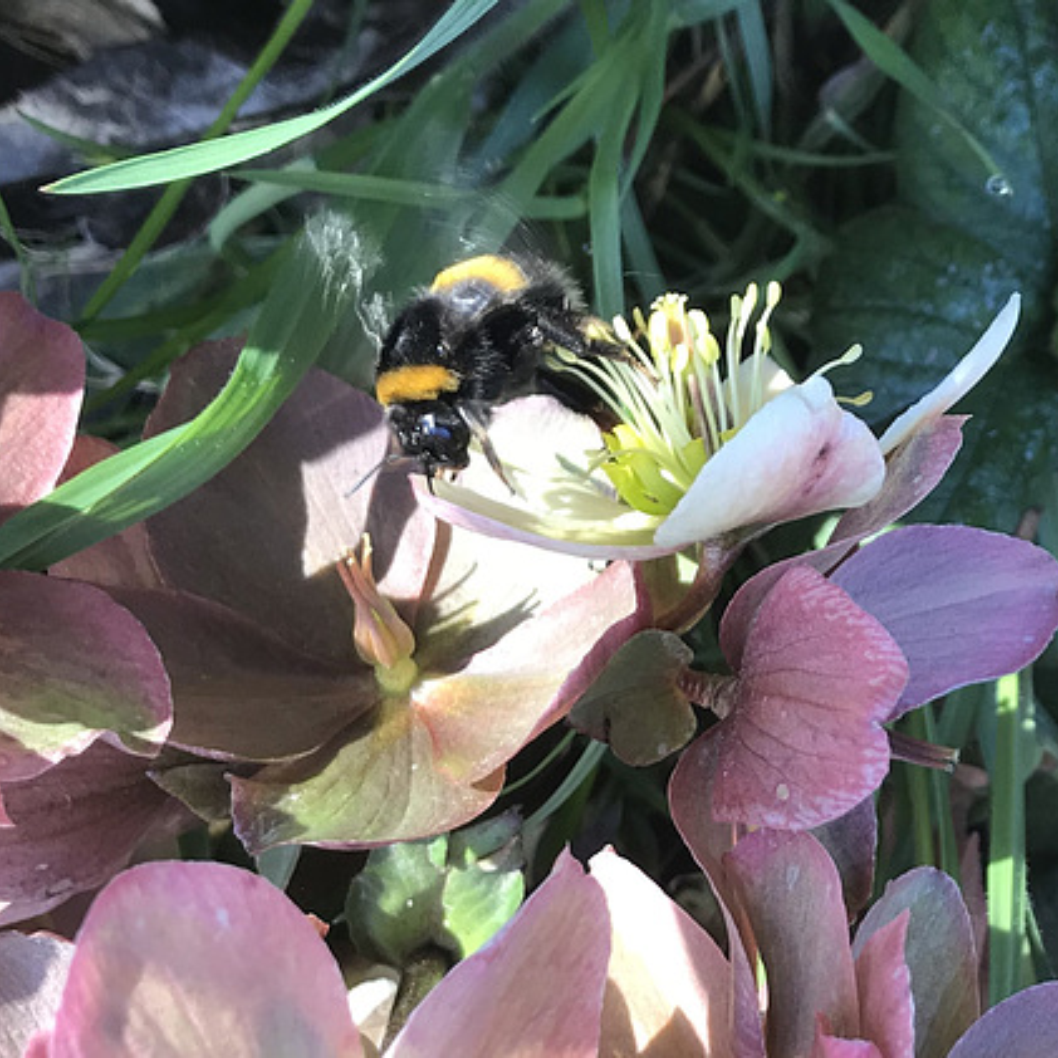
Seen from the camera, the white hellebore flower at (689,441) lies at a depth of 20.2 cm.
